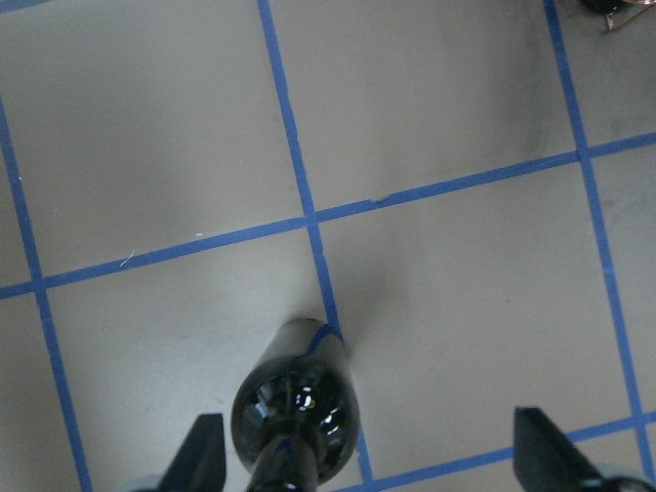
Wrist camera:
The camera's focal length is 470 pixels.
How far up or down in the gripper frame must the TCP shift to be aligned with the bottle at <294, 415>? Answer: down by 3.4 cm
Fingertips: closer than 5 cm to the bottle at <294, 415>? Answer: no
